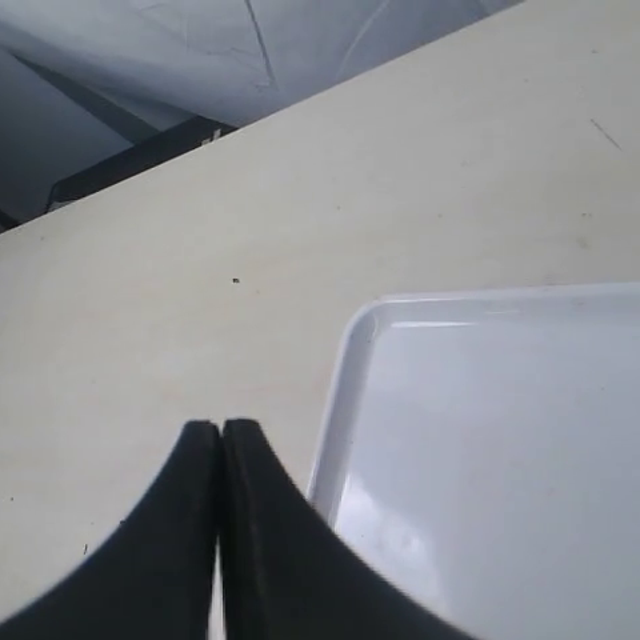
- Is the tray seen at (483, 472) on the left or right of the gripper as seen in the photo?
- Right.
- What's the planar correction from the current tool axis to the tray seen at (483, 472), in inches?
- Right: 5.2 in and down: 5.0 in.
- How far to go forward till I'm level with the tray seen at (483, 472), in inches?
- About 6.9 in.
